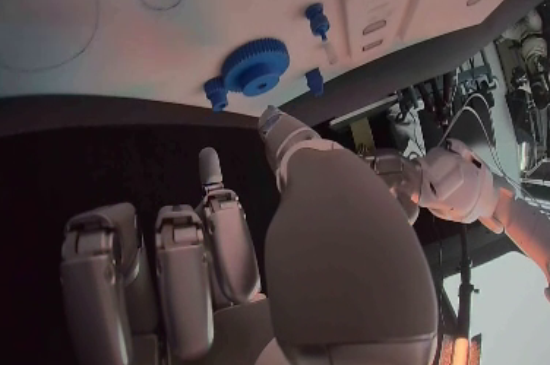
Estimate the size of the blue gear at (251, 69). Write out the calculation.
Real size ≈ 5.6 cm
Endpoints: (224, 83), (287, 52)
Size in the image = √((287 - 224)² + (83 - 52)²) = 70 px
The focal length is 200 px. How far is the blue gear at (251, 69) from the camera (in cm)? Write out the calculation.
Depth = focal length · real size / size in the image = 200 · 5.6 / 70 = 16.0 cm
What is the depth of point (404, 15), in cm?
12.8
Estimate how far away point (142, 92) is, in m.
0.137
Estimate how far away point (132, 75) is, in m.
0.112
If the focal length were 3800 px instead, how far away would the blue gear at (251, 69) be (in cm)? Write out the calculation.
Depth = focal length · real size / size in the image = 3800 · 5.6 / 70 = 304.0 cm
